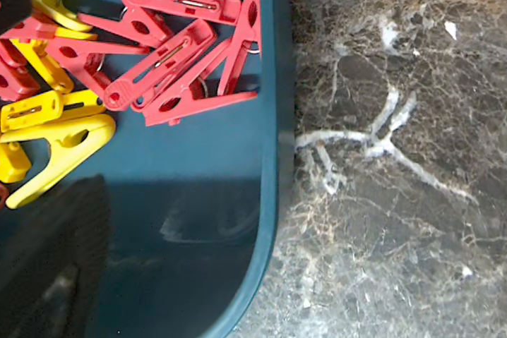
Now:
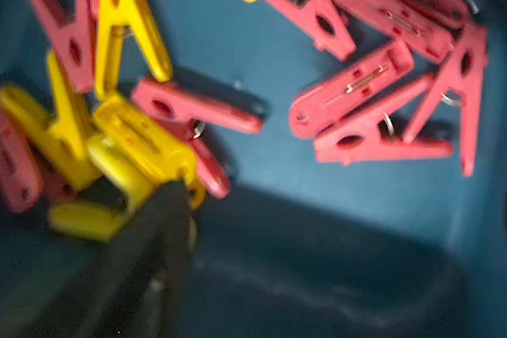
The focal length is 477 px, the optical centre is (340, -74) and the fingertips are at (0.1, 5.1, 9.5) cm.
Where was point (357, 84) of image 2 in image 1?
[162, 59]
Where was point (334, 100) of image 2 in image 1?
[144, 77]
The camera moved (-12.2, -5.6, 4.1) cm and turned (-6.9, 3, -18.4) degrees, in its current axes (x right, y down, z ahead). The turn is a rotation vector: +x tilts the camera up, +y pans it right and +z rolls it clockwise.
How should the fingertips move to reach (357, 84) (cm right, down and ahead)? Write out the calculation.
In image 1: (162, 59)
Lens distortion: small
With the camera's turn undone = (162, 59) rotated by (6.9, -3, 18.4) degrees = (113, -64)
Disparity in x = 113 - 357 = -244 px
Pixels from centre = 113 - 340 = -227 px
Depth = (focal length * move right - pixels from centre * move ahead) / disparity = (477 * (-12.2) - (-227) * 4.1) / (-244) = (-5819.4 - (-930.7)) / (-244) = -4888.7 / (-244) = 20.0 cm
Right of the camera ~ 0.7 cm
Down from the camera ~ 6.2 cm
Offset = (right, down, depth) - fingertips = (0.7, 6.2, 20.0) - (0.1, 5.1, 9.5) = (0.6, 1.1, 10.5) cm
Between the fingers? no
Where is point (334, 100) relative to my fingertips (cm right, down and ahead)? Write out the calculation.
In image 1: (144, 77)
Lens distortion: small
With the camera's turn undone = (144, 77) rotated by (6.9, -3, 18.4) degrees = (90, -53)
Disparity in x = 90 - 334 = -244 px
Pixels from centre = 90 - 340 = -250 px
Depth = (focal length * move right - pixels from centre * move ahead) / disparity = (477 * (-12.2) - (-250) * 4.1) / (-244) = (-5819.4 - (-1025)) / (-244) = -4794.4 / (-244) = 19.6 cm
Right of the camera ~ -0.3 cm
Down from the camera ~ 6.7 cm
Offset = (right, down, depth) - fingertips = (-0.3, 6.7, 19.6) - (0.1, 5.1, 9.5) = (-0.4, 1.6, 10.1) cm
Between the fingers? no
